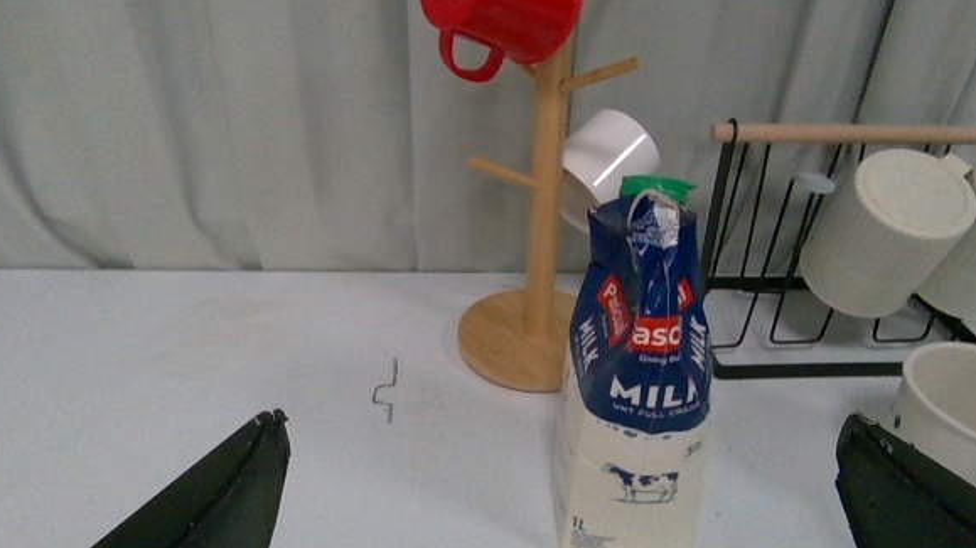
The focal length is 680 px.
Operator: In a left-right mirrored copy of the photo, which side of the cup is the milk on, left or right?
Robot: right
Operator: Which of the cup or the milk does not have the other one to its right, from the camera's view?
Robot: the cup
